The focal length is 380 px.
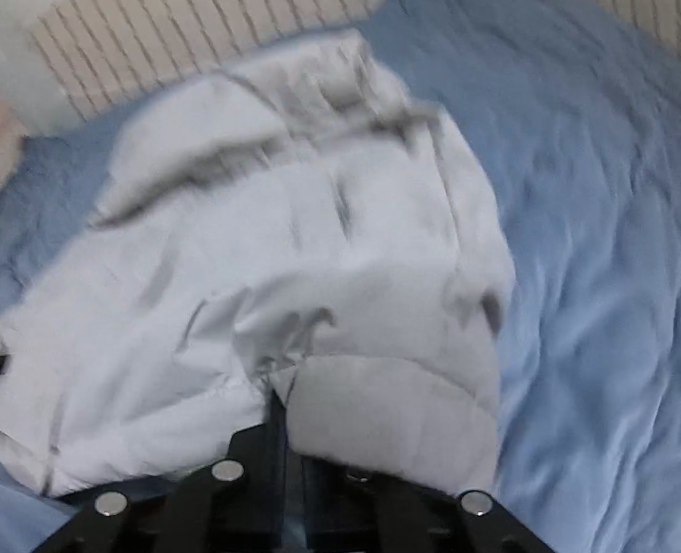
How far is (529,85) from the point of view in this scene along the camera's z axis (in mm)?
496

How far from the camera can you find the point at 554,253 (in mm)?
259

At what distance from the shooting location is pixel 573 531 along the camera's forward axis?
0.399ft

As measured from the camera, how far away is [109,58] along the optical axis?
3.619ft

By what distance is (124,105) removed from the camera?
4.040ft

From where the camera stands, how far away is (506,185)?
1.122 ft

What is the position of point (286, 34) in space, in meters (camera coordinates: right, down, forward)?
(-0.162, -0.869, 1.152)

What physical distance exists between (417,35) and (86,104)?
1313 mm

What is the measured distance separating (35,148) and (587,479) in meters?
1.841

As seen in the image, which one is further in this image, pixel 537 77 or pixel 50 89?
pixel 50 89

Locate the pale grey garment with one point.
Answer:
(290,264)

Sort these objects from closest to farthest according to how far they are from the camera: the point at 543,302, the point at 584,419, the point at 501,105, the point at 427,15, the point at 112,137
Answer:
the point at 584,419, the point at 543,302, the point at 501,105, the point at 427,15, the point at 112,137

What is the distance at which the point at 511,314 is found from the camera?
0.746 feet

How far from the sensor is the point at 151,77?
1.197 meters

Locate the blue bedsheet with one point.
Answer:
[628, 294]

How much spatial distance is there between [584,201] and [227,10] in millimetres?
1307

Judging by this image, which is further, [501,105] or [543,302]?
[501,105]

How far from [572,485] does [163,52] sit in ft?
5.139

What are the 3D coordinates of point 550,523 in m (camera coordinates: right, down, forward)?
(0.102, 0.109, 0.129)
